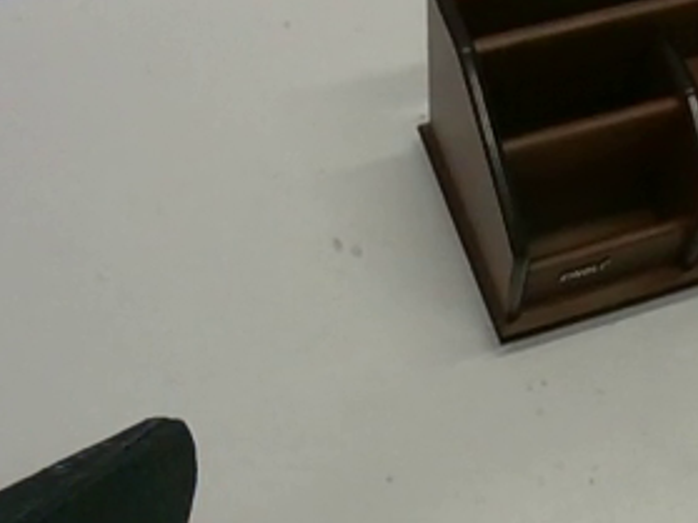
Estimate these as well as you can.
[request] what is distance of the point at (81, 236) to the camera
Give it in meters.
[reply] About 0.571 meters
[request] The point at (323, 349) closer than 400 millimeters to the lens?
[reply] No
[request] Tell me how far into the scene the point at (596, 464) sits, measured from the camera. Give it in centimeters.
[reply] About 48.1 centimeters
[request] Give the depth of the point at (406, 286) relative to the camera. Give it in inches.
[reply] About 21.2 inches
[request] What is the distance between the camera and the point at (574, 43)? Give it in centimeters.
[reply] About 45.9 centimeters
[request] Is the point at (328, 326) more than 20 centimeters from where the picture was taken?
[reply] Yes
